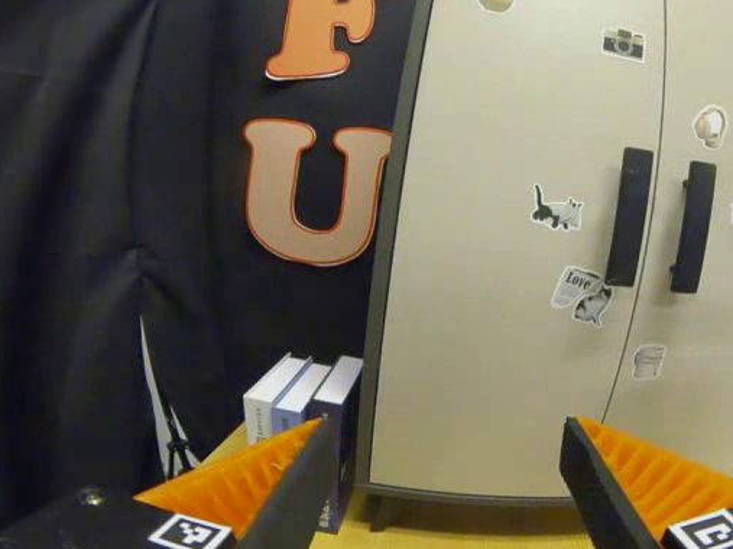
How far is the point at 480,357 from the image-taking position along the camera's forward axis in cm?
46.2

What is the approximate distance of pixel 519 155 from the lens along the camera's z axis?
16.04 inches

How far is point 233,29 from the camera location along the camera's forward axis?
2.838 ft

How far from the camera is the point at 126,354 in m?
0.963

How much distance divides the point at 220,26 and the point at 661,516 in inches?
44.22

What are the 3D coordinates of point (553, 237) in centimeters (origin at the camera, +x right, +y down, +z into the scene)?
(17.9, -3.7, 41.9)

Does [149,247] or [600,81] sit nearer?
[600,81]

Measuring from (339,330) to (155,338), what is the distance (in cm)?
45.4

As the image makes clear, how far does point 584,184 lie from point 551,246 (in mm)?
77

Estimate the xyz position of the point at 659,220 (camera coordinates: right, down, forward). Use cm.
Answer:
(29.0, -5.3, 39.0)

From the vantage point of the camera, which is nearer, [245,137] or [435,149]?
[435,149]

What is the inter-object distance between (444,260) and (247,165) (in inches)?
24.85

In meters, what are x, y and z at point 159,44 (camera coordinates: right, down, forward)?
(-0.497, -0.552, 0.850)

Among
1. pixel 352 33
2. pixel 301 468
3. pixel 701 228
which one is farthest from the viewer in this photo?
pixel 352 33

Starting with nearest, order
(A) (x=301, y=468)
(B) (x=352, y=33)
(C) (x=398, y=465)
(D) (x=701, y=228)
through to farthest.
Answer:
(A) (x=301, y=468) → (D) (x=701, y=228) → (C) (x=398, y=465) → (B) (x=352, y=33)

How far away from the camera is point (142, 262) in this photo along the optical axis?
0.969 m

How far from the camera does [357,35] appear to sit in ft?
2.713

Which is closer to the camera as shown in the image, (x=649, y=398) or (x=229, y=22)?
(x=649, y=398)

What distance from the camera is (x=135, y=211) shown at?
932 millimetres

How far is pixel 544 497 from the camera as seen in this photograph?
49.4cm

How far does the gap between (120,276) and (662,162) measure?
1009 millimetres

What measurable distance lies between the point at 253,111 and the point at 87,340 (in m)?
0.659

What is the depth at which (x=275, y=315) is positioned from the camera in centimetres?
100.3
